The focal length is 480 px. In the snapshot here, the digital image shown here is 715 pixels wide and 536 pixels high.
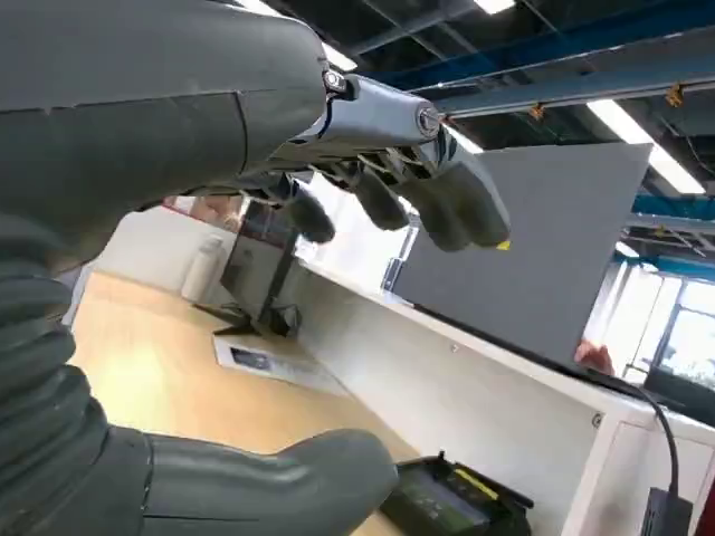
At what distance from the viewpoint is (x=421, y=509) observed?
55.3 centimetres

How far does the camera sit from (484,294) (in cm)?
60.2

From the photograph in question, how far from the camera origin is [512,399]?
2.367 ft

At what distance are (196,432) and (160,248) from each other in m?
0.937

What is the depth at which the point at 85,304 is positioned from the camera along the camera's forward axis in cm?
107.0

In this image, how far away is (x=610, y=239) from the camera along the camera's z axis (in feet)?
1.547

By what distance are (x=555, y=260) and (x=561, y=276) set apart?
0.022 metres

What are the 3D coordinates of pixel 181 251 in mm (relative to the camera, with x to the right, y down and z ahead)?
(-530, -49, 1508)

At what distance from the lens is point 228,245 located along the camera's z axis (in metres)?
1.537

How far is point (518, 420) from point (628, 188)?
387mm

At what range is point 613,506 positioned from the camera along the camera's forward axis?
0.418 m

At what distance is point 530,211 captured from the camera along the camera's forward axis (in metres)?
0.583

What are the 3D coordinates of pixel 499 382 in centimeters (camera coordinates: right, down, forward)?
(23.0, 18.5, 75.3)

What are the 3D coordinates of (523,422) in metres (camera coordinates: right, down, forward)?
(0.248, 0.231, 0.692)

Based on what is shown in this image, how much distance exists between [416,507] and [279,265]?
71.4 centimetres

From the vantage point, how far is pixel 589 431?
23.54 inches
